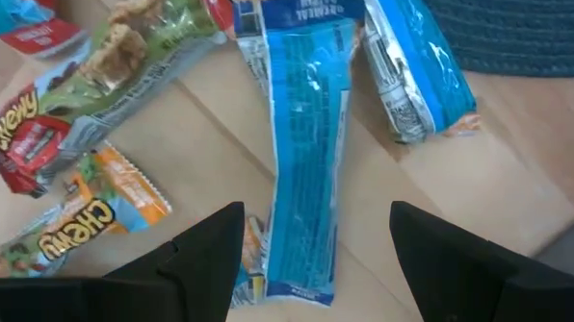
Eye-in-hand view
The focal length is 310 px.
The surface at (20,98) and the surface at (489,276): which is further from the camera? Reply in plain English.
The surface at (20,98) is farther.
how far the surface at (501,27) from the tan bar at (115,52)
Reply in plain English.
That's roughly 5.9 in.
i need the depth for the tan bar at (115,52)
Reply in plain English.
Looks like 4.5 in.
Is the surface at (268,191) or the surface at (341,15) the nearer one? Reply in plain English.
The surface at (341,15) sits closer.
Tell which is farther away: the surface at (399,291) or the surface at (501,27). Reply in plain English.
I think the surface at (399,291).
